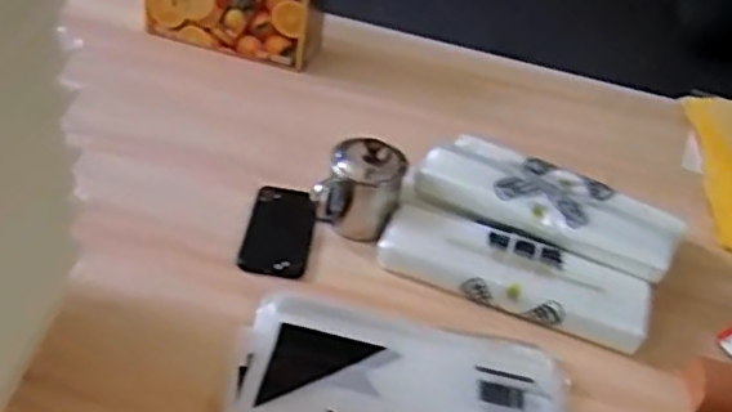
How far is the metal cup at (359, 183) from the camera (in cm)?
90.5
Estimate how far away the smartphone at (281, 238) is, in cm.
89.9
